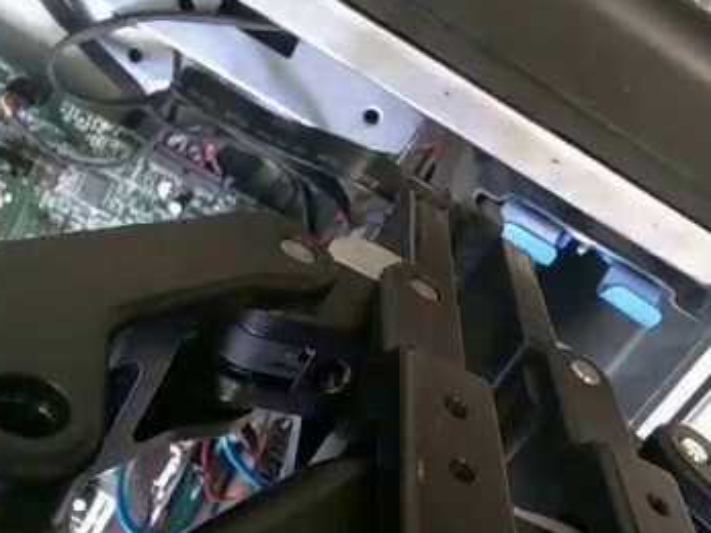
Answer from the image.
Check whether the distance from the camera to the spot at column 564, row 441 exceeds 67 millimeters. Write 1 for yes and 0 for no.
1

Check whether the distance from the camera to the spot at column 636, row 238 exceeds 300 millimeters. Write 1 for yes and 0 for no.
0

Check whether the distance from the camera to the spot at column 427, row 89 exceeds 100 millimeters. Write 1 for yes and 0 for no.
1

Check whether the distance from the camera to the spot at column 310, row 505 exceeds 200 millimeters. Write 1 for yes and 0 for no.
0

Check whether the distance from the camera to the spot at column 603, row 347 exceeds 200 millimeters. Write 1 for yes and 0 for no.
1

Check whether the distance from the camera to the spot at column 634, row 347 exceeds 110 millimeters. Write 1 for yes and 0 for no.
1

